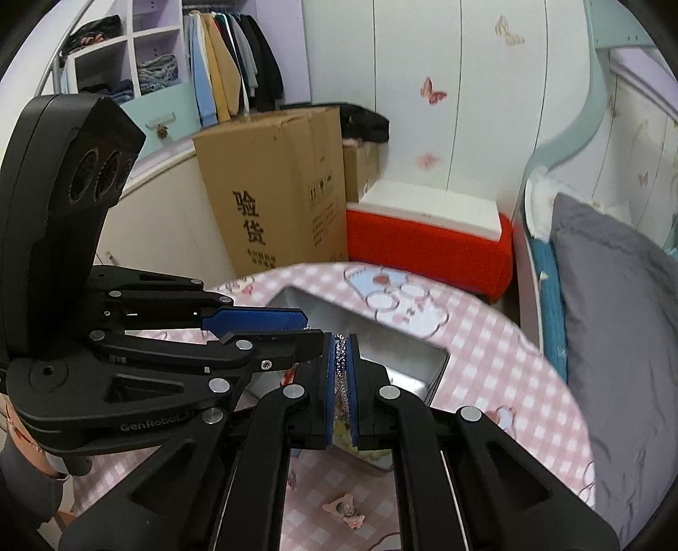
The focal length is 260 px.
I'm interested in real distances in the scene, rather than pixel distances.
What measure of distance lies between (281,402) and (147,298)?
8.7 centimetres

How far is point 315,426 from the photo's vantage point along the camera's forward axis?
6.9cm

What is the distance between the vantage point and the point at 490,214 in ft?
3.31

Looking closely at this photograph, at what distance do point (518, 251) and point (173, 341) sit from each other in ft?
3.94

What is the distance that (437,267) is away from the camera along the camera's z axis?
42.70 inches

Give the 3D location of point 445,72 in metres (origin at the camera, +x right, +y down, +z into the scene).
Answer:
(0.468, -0.884, 0.810)

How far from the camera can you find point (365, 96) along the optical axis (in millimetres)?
1043

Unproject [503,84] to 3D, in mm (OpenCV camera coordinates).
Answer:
(703, -816, 722)

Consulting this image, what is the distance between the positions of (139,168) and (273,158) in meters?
0.55

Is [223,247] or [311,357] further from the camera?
[223,247]

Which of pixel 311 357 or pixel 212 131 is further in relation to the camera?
pixel 212 131

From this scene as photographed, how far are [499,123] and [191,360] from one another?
4.262 ft

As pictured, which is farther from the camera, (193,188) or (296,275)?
(193,188)

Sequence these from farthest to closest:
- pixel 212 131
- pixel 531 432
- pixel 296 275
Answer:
pixel 212 131 → pixel 296 275 → pixel 531 432

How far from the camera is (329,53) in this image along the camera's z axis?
93.4 cm

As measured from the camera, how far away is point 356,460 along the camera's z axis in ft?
0.55

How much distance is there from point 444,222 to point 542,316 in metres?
0.56

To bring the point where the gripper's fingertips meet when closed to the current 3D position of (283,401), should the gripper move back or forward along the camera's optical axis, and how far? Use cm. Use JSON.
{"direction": "back", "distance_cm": 5.7}

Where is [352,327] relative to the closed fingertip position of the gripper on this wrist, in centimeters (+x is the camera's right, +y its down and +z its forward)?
(1.0, 0.5, 8.0)

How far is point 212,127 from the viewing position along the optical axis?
0.80 m

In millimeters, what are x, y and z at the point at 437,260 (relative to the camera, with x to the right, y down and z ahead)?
(424, -69, 1060)

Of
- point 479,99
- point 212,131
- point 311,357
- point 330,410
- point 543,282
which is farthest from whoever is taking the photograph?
point 479,99

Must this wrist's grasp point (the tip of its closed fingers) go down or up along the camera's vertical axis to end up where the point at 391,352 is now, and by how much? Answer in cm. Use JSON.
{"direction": "down", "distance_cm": 2.5}

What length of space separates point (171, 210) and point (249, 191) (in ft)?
1.04

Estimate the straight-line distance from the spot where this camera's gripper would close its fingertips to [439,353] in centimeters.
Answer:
8.3

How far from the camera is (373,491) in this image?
146 millimetres

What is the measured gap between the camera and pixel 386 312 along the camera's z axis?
27.1 cm
